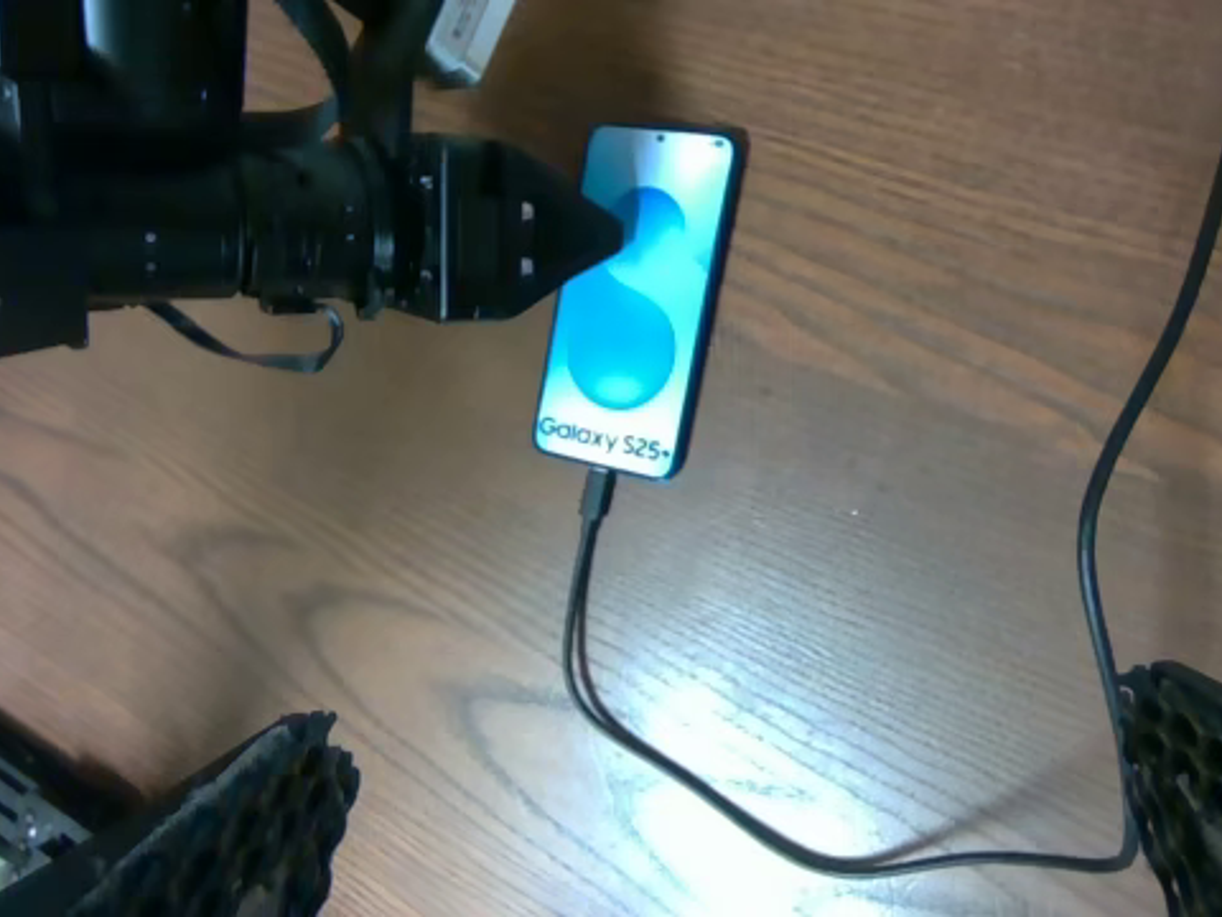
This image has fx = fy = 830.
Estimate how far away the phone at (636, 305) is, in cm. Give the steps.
Actual span ≈ 15.5 cm
Edges: (606, 466), (671, 129)
Span in pixels = √((671 - 606)² + (466 - 129)²) = 343 px
Depth = focal length · actual span / span in pixels = 830 · 15.5 / 343 = 37.5 cm
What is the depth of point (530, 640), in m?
0.408
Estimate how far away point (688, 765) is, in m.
0.382
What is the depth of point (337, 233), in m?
0.280
